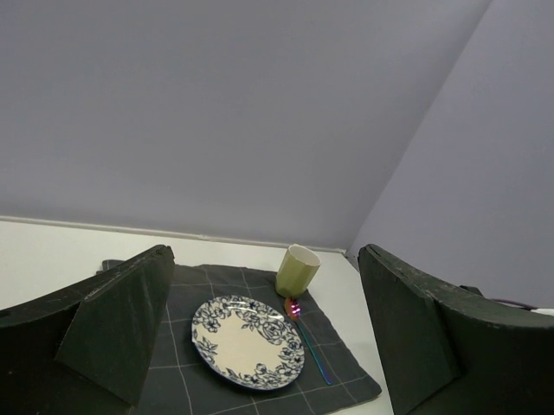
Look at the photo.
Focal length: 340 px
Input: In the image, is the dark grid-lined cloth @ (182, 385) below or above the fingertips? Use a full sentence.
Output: In the image, the dark grid-lined cloth @ (182, 385) is below the fingertips.
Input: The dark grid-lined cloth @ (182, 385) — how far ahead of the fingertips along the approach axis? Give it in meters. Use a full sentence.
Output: The remaining forward travel before the fingers are even with the dark grid-lined cloth @ (182, 385) is 0.032m.
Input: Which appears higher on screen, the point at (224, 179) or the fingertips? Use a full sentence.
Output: In the picture, the point at (224, 179) appears higher than the fingertips.
